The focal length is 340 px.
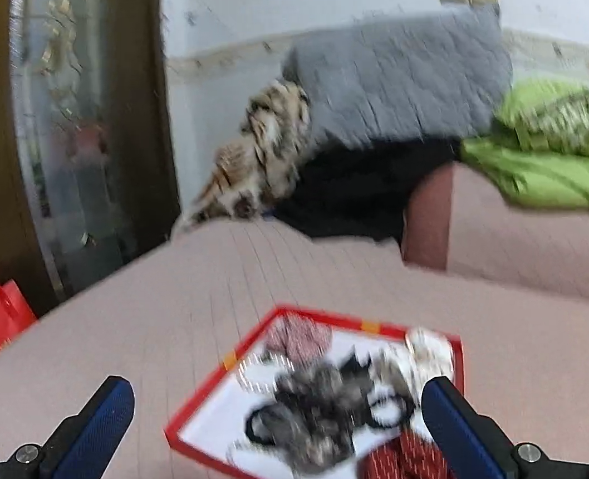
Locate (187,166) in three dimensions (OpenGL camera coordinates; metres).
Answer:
(-0.406, 0.290, -1.259)

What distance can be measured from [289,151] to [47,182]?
68.9cm

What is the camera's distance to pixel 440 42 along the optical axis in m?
0.684

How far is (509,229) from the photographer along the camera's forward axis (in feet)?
1.984

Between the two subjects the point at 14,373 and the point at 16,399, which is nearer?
the point at 16,399

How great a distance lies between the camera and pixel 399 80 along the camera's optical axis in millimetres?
749

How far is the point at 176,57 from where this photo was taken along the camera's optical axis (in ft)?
3.632

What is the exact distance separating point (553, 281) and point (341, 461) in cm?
60.4

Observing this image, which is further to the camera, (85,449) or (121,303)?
(121,303)

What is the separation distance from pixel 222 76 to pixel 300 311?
3.190 feet

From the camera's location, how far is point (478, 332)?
458mm

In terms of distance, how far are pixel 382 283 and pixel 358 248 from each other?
0.464ft

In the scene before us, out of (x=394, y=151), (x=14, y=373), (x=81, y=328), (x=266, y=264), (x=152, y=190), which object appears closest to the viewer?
(x=14, y=373)

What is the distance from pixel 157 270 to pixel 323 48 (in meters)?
0.690

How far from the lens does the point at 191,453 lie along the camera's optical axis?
0.849 ft

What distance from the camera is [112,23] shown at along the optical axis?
0.866 m

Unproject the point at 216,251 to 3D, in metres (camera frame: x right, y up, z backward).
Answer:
(-0.174, -0.025, -0.754)

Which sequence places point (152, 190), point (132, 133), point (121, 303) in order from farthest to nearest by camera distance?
point (152, 190), point (132, 133), point (121, 303)

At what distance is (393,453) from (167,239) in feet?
3.765

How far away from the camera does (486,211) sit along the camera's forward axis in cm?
63.2

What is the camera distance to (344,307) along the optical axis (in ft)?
1.773

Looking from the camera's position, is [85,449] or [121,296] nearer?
[85,449]

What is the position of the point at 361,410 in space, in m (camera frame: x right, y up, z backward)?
(0.062, -0.150, -0.274)
